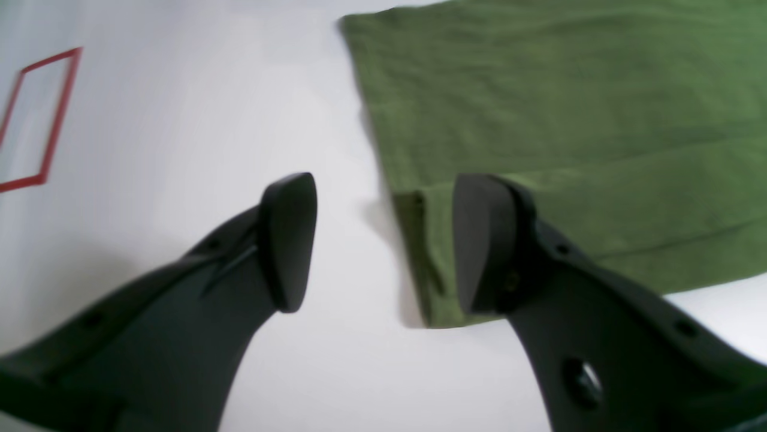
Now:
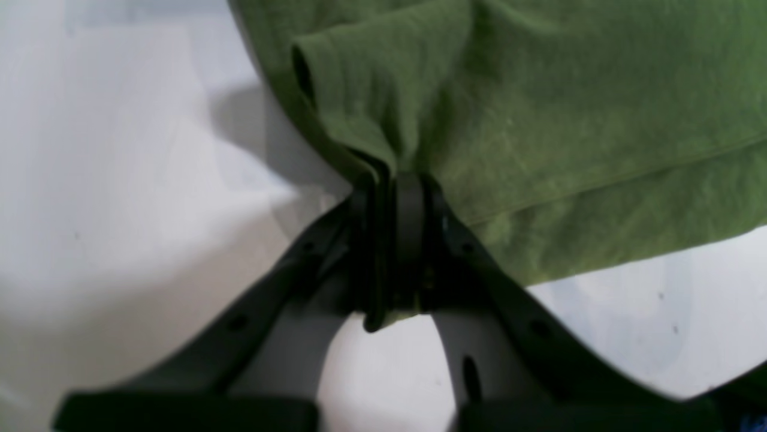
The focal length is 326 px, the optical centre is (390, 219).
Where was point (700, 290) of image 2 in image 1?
out of view
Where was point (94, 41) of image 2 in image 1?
[297, 406]
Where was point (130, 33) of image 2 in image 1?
[318, 402]
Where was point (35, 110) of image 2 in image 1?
out of view
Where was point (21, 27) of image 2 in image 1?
[253, 389]
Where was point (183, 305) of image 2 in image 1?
out of view
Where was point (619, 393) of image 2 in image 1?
on the gripper
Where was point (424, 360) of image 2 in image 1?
out of view
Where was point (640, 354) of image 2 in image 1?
out of view
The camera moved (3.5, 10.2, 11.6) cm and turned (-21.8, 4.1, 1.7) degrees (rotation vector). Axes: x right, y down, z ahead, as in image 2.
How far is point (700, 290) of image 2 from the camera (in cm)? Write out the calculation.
Match in image 1: out of view, so can't triangulate
Depth ≈ 14.2 cm
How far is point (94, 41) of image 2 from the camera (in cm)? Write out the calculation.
Match in image 1: (297, 406)
Lens distortion: small
Corrected for the turn = (297, 406) rotated by (21.8, -4.1, -1.7) degrees = (288, 270)
Parallax in y = 270 - 41 = 229 px
Pixels from centre = 270 - 219 = 51 px
Depth = (focal length * move down - pixels from centre * move ahead) / parallax = (326 * 10.2 - 51 * 11.6) / 229 = (3325.2 - 591.6) / 229 = 2733.6 / 229 = 11.9 cm
